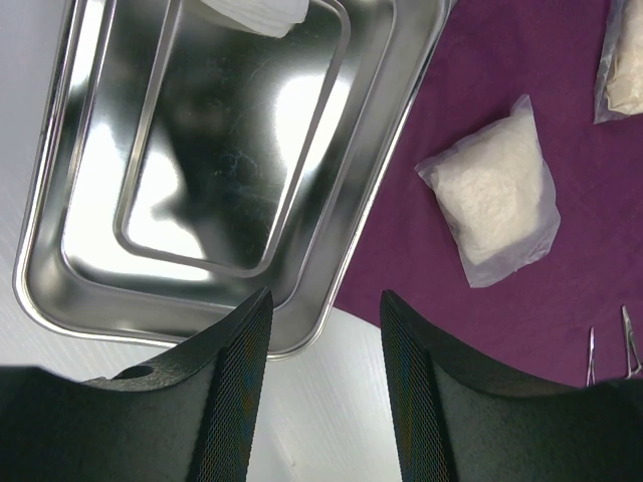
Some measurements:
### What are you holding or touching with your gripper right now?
Nothing, the gripper is empty

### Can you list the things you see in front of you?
Metal tray, clear packets with pale contents, purple cloth, metal tool tips, something white in the tray

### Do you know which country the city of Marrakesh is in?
Morocco

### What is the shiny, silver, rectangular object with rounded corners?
It is a metal tray.

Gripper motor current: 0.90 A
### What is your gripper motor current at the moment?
My gripper motor current is 0.90 A.

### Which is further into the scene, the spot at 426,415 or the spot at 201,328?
My answer is the spot at 201,328.

